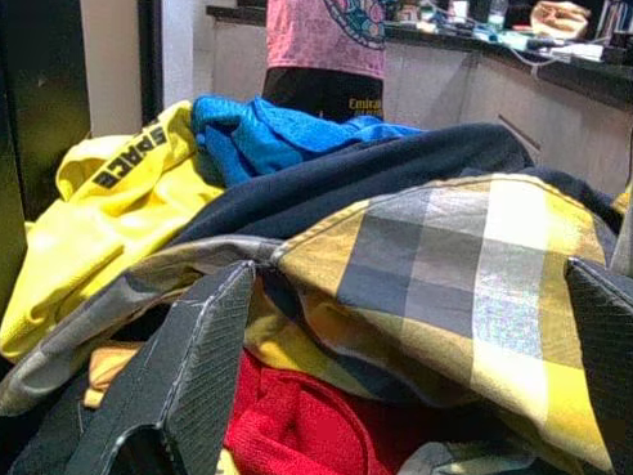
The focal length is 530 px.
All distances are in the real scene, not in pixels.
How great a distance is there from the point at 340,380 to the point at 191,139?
10.17 inches

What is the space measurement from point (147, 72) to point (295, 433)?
2.976 ft

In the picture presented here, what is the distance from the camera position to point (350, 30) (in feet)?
3.989

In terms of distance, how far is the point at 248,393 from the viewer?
0.270m

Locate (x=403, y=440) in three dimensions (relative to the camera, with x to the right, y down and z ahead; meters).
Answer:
(0.042, 0.098, 0.256)

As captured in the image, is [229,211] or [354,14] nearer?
[229,211]

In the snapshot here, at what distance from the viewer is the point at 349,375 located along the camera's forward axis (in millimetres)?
267

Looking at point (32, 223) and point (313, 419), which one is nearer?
point (313, 419)

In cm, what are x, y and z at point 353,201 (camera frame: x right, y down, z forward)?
(2.1, -2.1, 30.6)

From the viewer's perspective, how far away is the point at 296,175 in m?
0.317

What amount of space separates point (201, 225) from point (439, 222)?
0.137 meters

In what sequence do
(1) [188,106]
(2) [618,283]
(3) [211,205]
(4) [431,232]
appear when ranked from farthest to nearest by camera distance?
1. (1) [188,106]
2. (3) [211,205]
3. (4) [431,232]
4. (2) [618,283]

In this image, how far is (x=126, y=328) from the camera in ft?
0.998

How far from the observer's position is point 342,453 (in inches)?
9.68

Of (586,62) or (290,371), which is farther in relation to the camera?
(586,62)

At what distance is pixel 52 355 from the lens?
274 mm

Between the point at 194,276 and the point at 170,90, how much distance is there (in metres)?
0.871

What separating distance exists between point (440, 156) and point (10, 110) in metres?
0.262

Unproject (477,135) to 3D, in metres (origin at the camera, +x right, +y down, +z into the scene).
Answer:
(0.104, -0.066, 0.332)

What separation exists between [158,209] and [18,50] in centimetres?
13.1

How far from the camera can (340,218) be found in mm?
279

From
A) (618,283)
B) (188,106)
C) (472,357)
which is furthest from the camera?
(188,106)

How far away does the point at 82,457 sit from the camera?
6.7 centimetres
